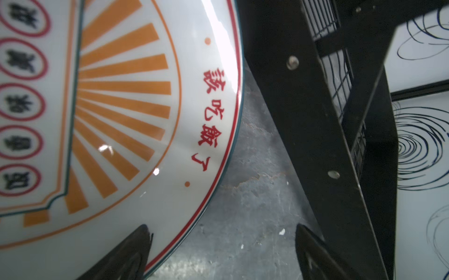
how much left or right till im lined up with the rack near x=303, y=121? right: 6.7 cm
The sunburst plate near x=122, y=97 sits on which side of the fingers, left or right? left
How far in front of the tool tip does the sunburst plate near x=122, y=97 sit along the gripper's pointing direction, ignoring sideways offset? approx. 3.0 cm
